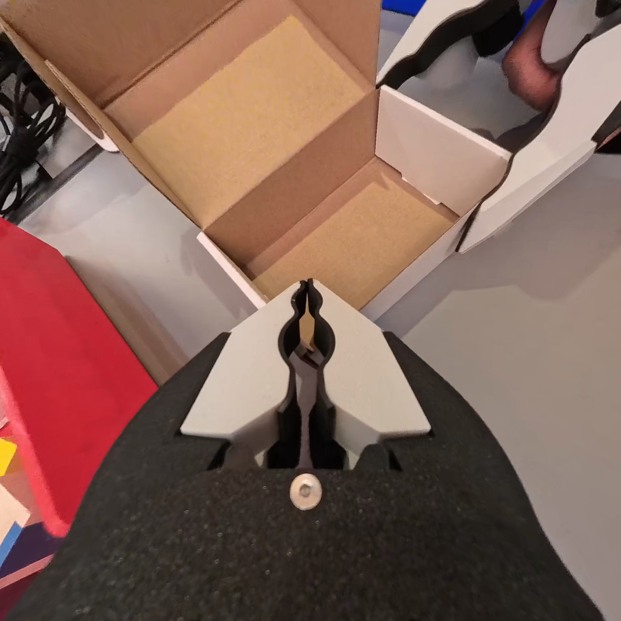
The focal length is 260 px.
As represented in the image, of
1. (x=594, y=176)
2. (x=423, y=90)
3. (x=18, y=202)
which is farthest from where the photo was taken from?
(x=18, y=202)

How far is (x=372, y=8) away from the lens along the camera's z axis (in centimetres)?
13.7

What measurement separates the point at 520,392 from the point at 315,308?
0.421 ft

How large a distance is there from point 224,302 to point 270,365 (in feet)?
0.448

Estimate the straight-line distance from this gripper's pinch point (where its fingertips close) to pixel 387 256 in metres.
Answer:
0.071

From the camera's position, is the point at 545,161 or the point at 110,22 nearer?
the point at 545,161

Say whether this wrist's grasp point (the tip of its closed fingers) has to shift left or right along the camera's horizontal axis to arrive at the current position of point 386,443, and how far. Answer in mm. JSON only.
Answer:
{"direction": "right", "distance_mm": 18}

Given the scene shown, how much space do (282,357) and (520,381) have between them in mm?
146

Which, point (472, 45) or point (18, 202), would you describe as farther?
point (18, 202)

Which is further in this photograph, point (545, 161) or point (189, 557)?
point (545, 161)

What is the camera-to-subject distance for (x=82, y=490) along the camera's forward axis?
83 mm

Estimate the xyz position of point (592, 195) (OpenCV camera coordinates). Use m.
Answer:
(0.189, -0.077, 0.175)

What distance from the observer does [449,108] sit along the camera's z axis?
0.223 m

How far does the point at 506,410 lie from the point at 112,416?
0.204 meters

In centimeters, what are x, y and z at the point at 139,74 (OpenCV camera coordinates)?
(-10.7, -14.8, 16.4)

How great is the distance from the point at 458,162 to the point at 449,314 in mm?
94

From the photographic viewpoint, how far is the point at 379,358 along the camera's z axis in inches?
3.37

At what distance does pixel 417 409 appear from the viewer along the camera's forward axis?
2.73 inches

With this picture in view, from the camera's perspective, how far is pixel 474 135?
145mm

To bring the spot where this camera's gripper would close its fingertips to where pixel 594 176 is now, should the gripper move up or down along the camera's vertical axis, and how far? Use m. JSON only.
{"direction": "up", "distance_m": 0.078}

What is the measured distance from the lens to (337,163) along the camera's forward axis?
0.639 ft

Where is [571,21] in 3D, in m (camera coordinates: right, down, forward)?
(0.126, -0.139, 0.126)

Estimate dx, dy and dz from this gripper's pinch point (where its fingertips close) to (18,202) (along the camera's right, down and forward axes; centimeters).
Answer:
(-33.6, -11.0, 14.7)

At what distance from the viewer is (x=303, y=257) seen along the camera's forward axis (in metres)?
0.201

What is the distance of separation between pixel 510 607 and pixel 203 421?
65 millimetres

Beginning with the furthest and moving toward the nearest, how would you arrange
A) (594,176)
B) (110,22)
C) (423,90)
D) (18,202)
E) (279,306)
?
(18,202) > (423,90) > (594,176) > (110,22) > (279,306)

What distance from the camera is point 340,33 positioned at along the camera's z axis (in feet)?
0.522
